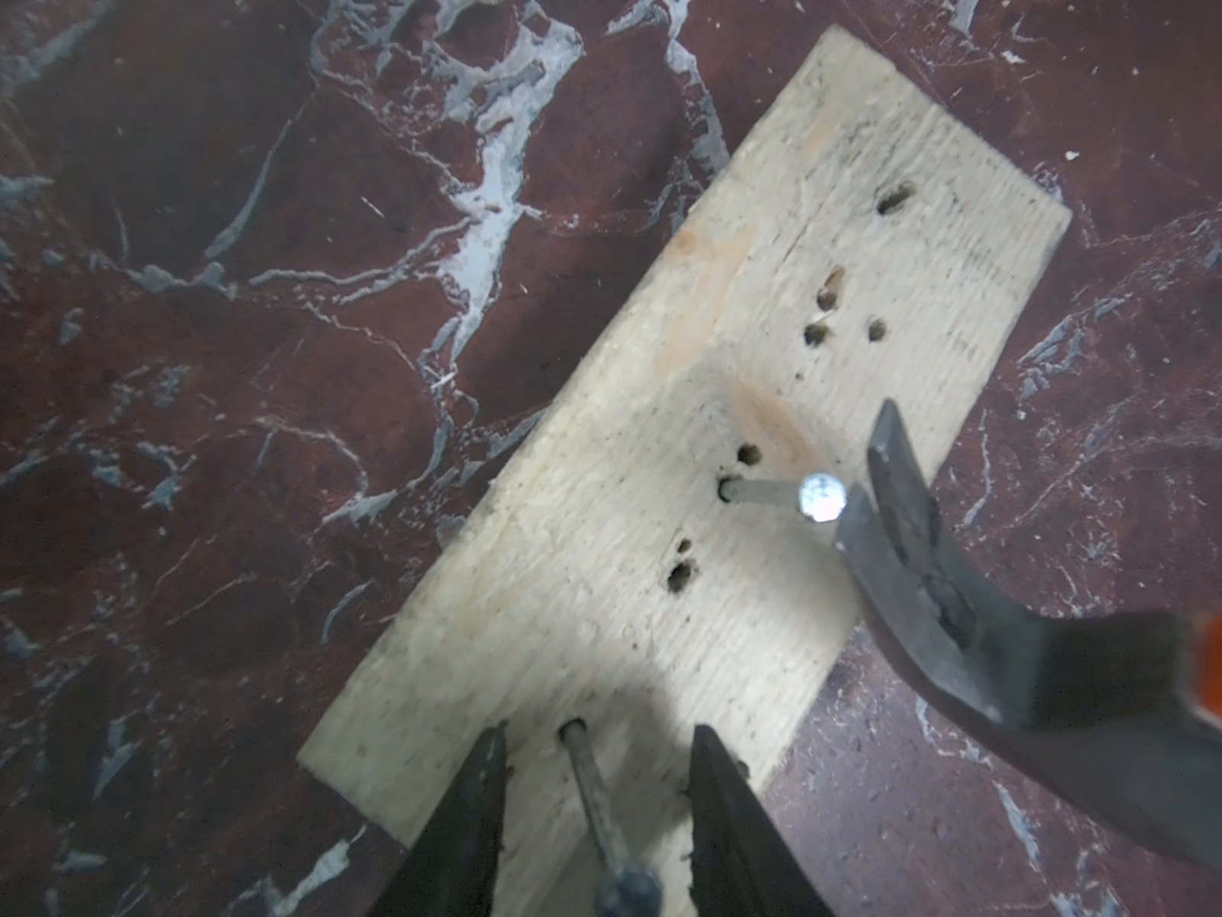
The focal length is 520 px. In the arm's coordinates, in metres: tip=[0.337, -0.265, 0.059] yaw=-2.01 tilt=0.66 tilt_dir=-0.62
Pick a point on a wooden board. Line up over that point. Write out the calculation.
Wooden board: pixel (545, 628)
Spot straight below the gripper: (598, 747)
Gap right in the image ~ -0.010 m
Gap up in the image ~ 0.019 m
Image right, in the arm's axes = (cos(yaw), sin(yaw)) = (cos(-2.01), sin(-2.01)) = (-0.425, -0.905)
Image up, in the arm's axes = (-sin(yaw), cos(yaw)) = (0.905, -0.425)
Move = gap right * image right + gap up * image up = -0.010 * (-0.425, -0.905) + 0.019 * (0.905, -0.425) = (0.021, 0.001) m
Goal = tip + move = (0.337, -0.265) + (0.021, 0.001) = (0.358, -0.264) m
Length of the move = sqrt(0.021**2 + 0.001**2) = 0.021 m
Lined up before moving (within 0.02 m)? 0.021 >= 0.02, so no
